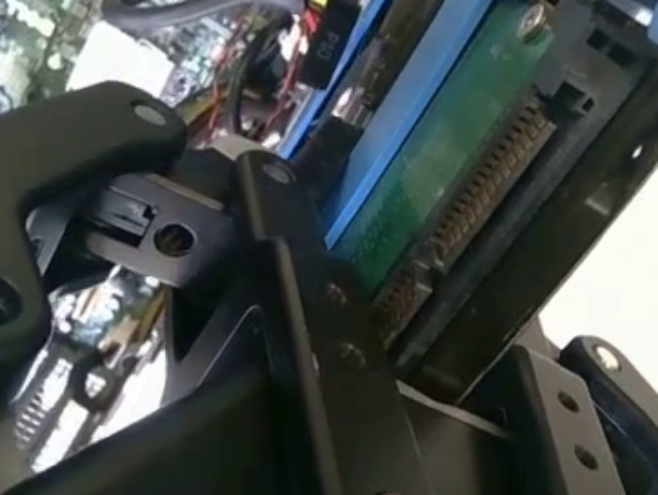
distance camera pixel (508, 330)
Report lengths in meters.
The camera is 0.106 meters from pixel (508, 330).
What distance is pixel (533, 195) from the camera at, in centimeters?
Looks like 9.8 centimeters.
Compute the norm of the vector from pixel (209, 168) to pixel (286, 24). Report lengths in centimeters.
That's roughly 23.3 centimeters.
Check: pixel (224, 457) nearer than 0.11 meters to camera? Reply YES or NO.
YES
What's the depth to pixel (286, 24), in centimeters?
Somewhere near 32.8 centimeters.
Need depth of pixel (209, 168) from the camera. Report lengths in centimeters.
Roughly 11.4 centimeters.
